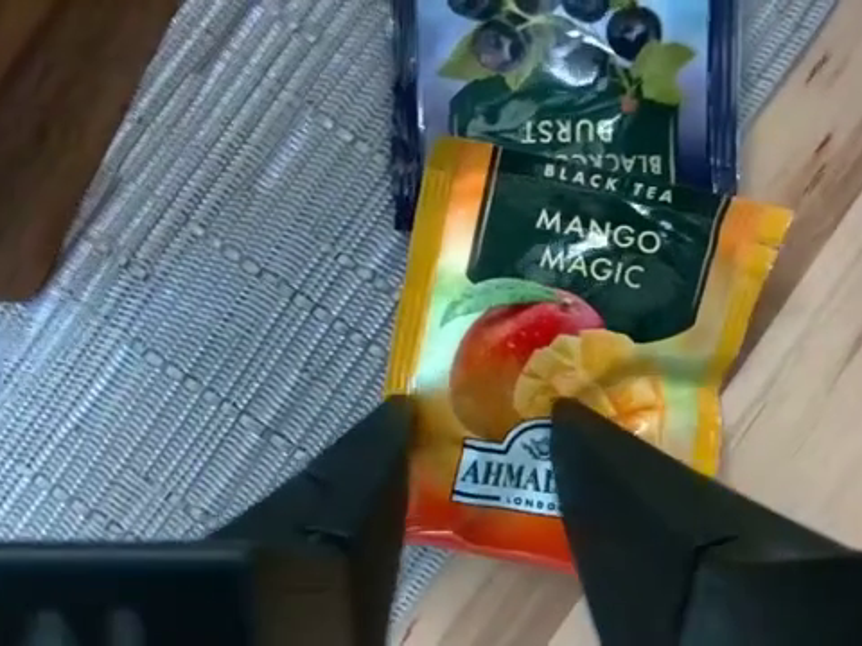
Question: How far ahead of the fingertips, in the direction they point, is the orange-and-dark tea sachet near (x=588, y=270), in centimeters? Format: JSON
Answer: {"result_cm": 0.5}

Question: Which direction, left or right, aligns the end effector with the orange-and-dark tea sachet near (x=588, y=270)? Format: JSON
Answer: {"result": "right"}

